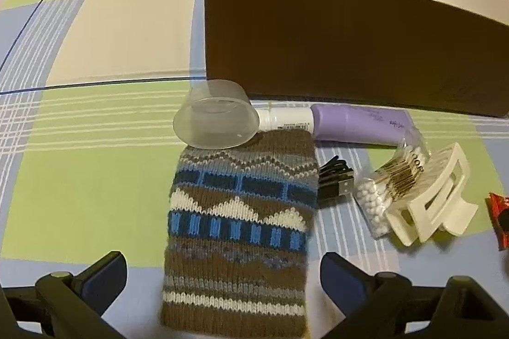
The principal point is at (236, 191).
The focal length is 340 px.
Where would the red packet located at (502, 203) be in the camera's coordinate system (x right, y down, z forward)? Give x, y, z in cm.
[24.0, 2.7, 22.2]

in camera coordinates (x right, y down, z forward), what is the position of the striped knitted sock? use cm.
[1.0, 2.1, 20.1]

